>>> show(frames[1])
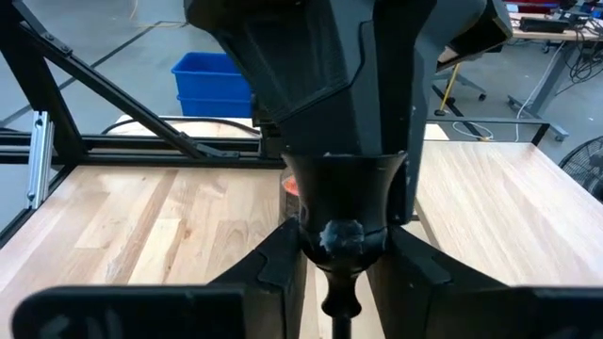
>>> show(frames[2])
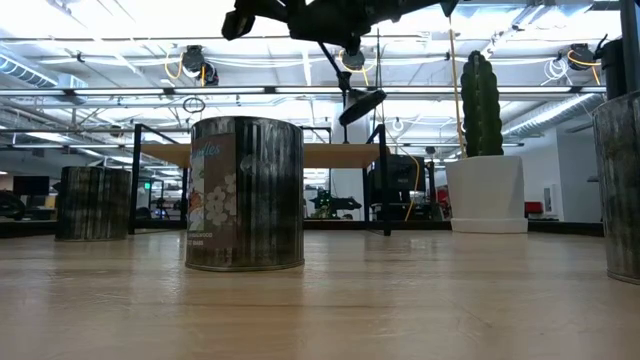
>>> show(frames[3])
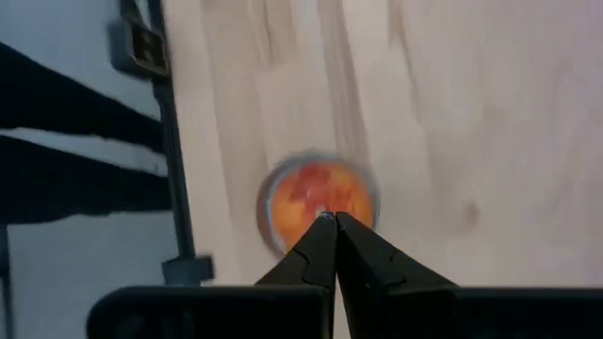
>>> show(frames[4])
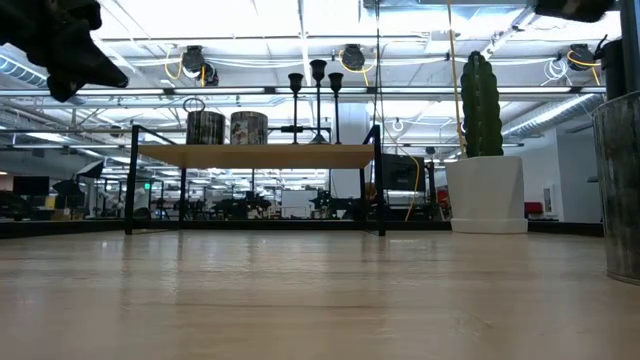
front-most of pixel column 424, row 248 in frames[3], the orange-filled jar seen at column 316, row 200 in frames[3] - the orange-filled jar seen at column 316, row 200 in frames[3]
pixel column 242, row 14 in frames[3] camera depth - 299 millimeters
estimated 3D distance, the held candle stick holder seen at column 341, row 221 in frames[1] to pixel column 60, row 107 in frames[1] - 590 millimeters
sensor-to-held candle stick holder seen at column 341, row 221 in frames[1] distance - 77 millimeters
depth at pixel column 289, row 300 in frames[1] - 65 millimeters
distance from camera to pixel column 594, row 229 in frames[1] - 285 millimeters
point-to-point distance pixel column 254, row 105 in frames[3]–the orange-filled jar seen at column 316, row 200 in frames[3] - 144 millimeters
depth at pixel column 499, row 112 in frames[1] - 2678 millimeters
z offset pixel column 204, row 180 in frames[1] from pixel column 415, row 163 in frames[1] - 448 millimeters
